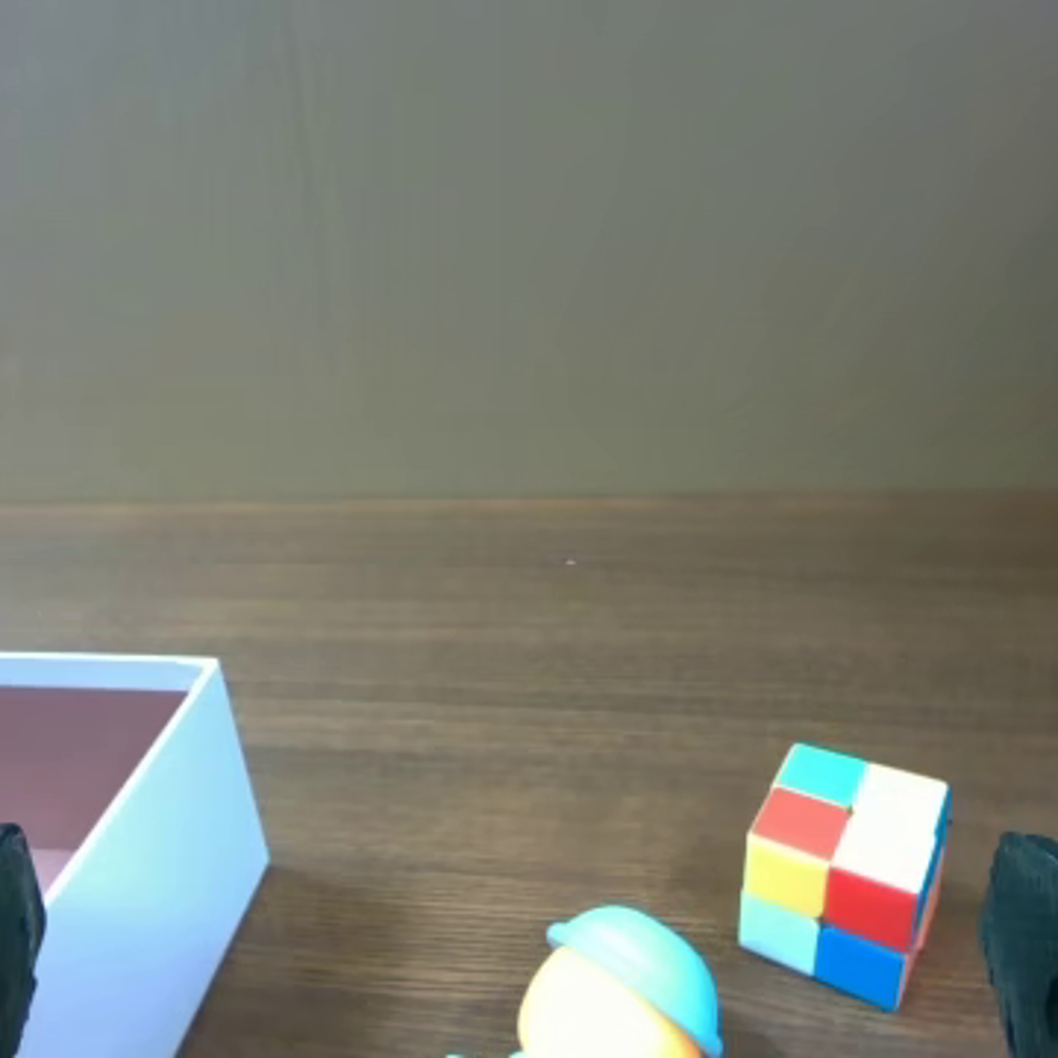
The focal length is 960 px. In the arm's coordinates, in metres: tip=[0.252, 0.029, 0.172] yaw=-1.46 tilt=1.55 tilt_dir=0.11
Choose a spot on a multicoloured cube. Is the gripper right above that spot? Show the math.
Multicoloured cube: pixel (844, 841)
Where the gripper would land: below the image
Error right in the image ≈ 0.085 m
Error up in the image ≈ 0.140 m
Image right, in the arm's axes = (cos(yaw), sin(yaw)) = (cos(-1.46), sin(-1.46)) = (0.111, -0.994)
Image up, in the arm's axes = (-sin(yaw), cos(yaw)) = (0.994, 0.111)
Move = error right × image right + error up × image up = 0.085 × (0.111, -0.994) + 0.140 × (0.994, 0.111) = (0.149, -0.069) m
Goal = tip + move = (0.252, 0.029) + (0.149, -0.069) = (0.401, -0.040) m
Length of the move = √(0.149² + (-0.069)²) = 0.164 m
Lined up (within 0.02 m)? 0.164 ≥ 0.02, so no
